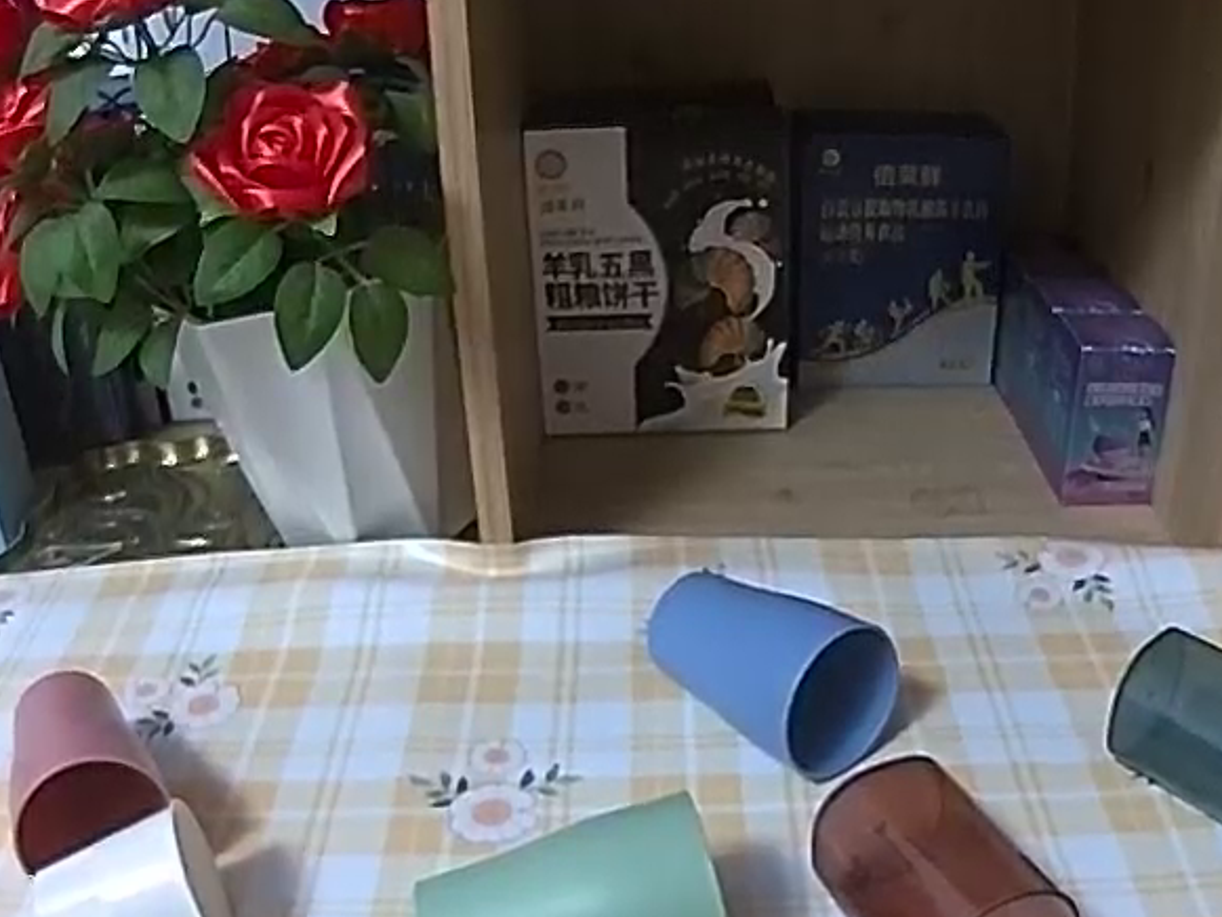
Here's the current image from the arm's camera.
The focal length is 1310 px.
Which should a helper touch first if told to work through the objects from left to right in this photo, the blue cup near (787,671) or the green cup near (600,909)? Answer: the green cup
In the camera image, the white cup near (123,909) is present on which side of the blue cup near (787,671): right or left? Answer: left
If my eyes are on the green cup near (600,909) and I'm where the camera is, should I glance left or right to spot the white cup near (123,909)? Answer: left
